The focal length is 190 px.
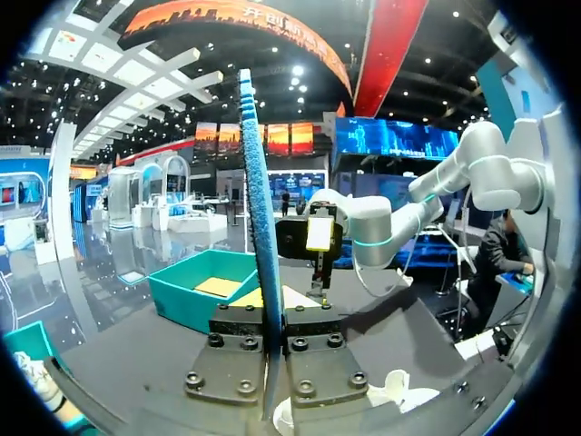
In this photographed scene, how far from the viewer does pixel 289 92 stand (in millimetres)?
5127

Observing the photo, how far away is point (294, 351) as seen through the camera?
6.3 centimetres

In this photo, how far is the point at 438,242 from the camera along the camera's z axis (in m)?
1.969

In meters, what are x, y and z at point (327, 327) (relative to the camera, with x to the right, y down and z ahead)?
(0.018, 0.047, 0.071)

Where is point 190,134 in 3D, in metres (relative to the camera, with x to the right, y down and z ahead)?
(-3.780, -3.315, 6.548)

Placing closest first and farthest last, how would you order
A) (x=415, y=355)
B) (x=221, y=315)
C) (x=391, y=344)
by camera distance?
(x=221, y=315) < (x=415, y=355) < (x=391, y=344)

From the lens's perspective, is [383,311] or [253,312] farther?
[383,311]

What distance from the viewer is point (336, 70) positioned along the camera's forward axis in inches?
147.65

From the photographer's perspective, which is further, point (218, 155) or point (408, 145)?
point (218, 155)

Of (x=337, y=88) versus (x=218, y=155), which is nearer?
(x=337, y=88)

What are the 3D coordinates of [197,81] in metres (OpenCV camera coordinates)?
(-2.584, -4.048, 4.218)

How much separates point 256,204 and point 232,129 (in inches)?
294.44

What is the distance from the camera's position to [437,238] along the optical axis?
1974 mm

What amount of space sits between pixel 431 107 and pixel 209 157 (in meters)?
7.951

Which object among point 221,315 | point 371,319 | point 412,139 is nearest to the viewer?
point 221,315

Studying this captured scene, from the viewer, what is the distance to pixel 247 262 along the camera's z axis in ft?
2.517

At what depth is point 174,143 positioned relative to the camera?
6589mm

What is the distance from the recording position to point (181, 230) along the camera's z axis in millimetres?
5471

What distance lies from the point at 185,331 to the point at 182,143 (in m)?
8.007

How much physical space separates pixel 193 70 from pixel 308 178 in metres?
5.214

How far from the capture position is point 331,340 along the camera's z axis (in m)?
0.064

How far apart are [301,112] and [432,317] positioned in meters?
6.991

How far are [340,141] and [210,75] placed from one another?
4.617 metres
